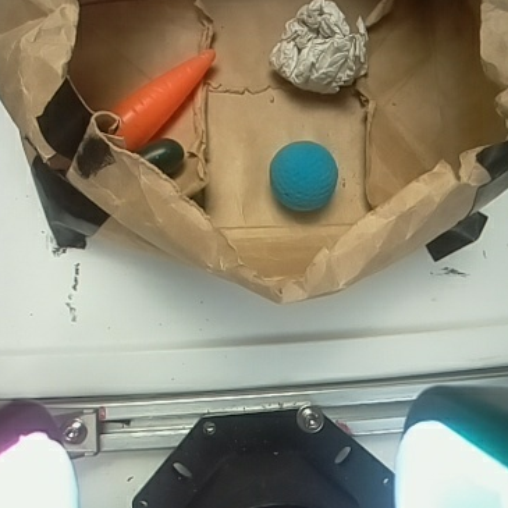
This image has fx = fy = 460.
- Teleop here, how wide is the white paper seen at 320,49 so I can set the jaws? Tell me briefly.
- Best guess: 5.5 centimetres.
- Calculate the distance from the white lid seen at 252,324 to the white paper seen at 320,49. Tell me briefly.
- Roughly 16.7 centimetres in a straight line.
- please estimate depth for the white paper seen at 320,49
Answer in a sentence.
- It's roughly 26.0 centimetres from the lens.
